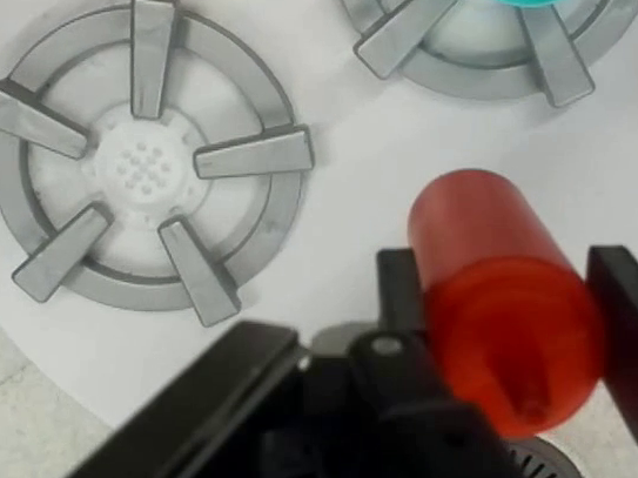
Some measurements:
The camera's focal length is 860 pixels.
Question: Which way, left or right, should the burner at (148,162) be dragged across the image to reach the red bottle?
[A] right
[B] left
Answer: [A]

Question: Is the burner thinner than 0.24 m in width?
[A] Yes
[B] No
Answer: [A]

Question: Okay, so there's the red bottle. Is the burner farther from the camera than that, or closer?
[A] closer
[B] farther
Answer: [B]

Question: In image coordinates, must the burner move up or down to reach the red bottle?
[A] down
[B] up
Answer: [A]

